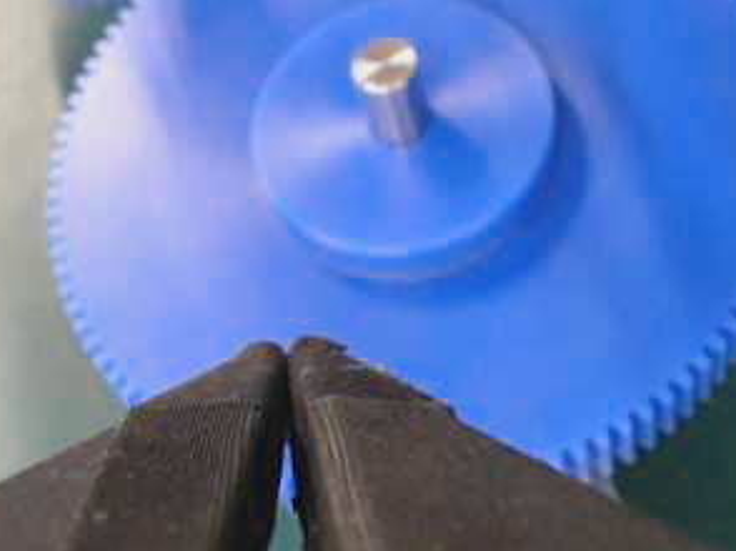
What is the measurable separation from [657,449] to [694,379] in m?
0.05

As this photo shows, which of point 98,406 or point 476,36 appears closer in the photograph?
point 476,36

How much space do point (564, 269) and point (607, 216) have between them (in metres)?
0.01

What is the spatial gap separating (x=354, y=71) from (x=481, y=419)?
0.07 meters

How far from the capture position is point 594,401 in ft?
0.95

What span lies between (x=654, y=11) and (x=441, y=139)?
0.05 metres

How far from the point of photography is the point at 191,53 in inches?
13.29

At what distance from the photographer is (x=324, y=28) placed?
0.33 meters

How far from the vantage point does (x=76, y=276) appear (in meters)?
0.32

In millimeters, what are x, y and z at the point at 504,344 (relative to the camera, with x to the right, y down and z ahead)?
(25, 13, 298)

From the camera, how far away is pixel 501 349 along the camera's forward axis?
0.976 feet

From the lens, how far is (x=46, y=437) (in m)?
0.36

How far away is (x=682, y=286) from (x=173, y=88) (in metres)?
0.11

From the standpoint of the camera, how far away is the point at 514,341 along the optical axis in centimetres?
29.8

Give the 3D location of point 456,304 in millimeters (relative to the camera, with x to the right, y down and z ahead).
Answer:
(16, 5, 303)

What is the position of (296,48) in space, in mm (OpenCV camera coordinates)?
(-14, -45, 324)

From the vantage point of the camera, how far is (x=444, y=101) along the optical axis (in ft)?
1.03

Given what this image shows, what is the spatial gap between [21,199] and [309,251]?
4.45 inches

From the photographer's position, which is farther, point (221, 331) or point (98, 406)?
point (98, 406)

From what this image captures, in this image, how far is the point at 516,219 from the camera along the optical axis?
303mm
